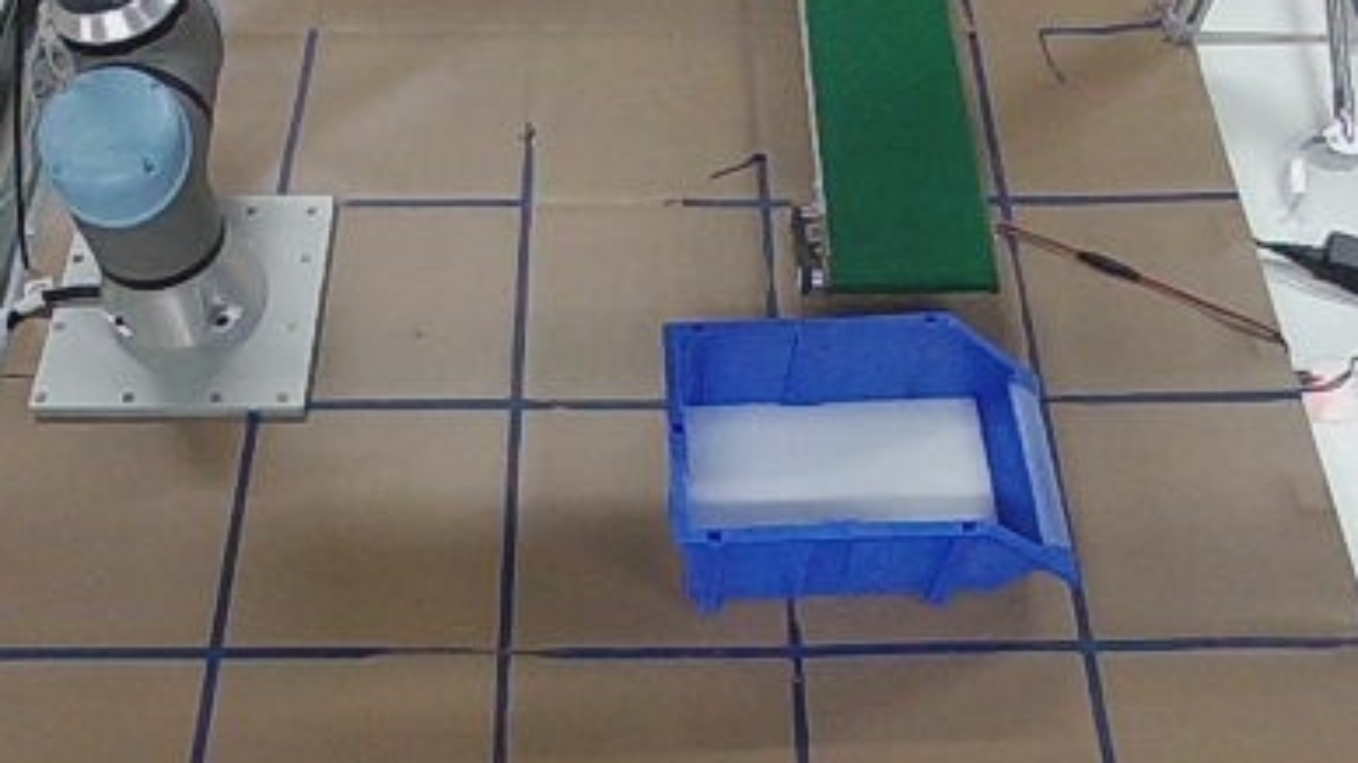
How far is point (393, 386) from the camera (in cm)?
119.2
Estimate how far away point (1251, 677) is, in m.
1.043
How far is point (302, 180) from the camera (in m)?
1.315
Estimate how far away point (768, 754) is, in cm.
102.1
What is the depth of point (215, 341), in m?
1.190
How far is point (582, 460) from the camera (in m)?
1.153
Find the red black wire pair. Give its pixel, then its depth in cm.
(1100, 264), 125.6 cm
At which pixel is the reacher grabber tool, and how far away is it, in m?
(1342, 134), 1.427 m
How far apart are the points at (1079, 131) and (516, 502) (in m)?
0.712
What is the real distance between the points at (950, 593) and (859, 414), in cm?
17.8
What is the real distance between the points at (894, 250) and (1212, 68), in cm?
58.7
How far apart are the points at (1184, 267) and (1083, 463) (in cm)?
25.4
